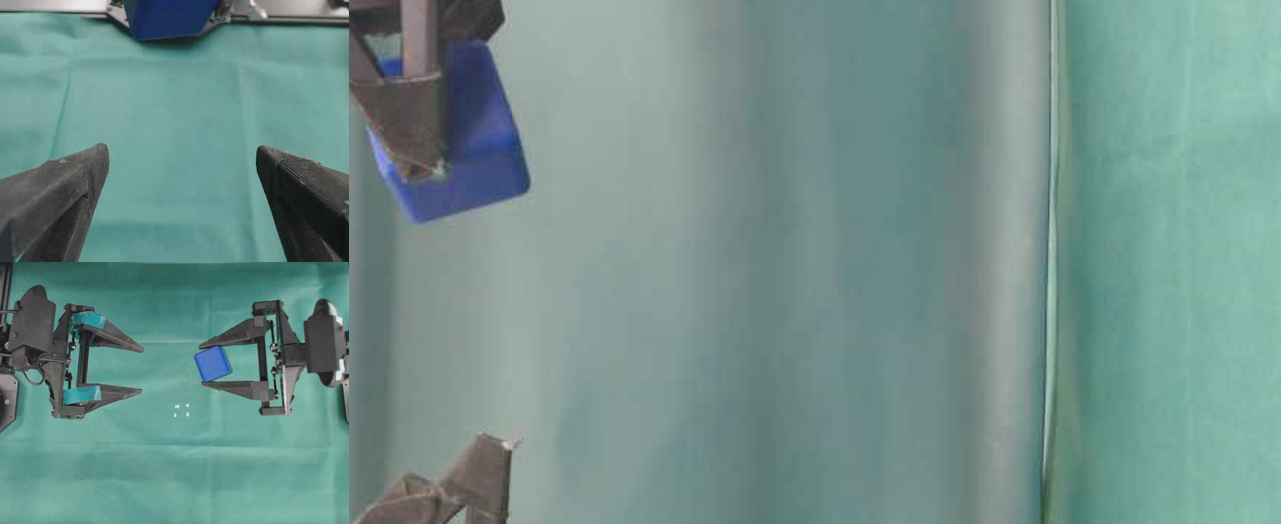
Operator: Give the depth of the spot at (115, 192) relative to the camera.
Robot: 49 centimeters
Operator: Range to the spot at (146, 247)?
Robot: 45 centimeters
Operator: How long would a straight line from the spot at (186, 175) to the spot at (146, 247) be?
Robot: 10 centimeters
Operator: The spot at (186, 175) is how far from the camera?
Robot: 50 centimeters
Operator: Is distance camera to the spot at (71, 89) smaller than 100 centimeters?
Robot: Yes
